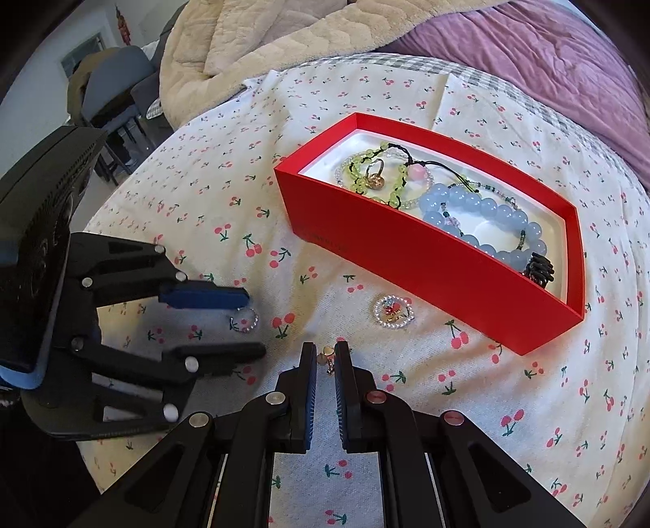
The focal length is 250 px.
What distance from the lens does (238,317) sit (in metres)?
0.15

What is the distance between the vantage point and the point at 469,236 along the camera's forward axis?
0.11 metres

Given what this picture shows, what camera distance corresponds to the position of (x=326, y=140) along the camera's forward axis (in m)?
0.15

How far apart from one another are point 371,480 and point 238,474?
0.08 meters

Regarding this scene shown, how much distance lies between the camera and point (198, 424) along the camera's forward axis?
0.206 feet

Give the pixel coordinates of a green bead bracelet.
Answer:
(399, 182)

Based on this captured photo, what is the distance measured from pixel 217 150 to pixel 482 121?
0.33 metres

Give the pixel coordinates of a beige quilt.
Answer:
[264, 41]

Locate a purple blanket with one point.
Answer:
(569, 61)

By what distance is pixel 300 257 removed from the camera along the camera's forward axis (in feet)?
0.55

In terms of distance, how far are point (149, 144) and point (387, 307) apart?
2711mm

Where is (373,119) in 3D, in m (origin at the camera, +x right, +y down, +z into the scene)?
(0.035, -0.124, 0.154)

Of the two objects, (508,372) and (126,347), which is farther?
(126,347)

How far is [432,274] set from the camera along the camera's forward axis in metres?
0.12

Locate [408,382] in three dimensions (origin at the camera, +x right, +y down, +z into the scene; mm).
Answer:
(43, 50, 119)

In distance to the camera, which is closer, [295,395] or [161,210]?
[295,395]

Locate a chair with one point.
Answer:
(109, 94)

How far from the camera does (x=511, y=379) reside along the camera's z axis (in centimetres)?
10.5

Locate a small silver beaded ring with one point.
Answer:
(244, 319)

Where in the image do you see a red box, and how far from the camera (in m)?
[427, 260], 0.112 m

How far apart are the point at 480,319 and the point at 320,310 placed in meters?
0.09

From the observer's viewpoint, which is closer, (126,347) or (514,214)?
(514,214)

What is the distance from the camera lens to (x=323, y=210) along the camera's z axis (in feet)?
0.43
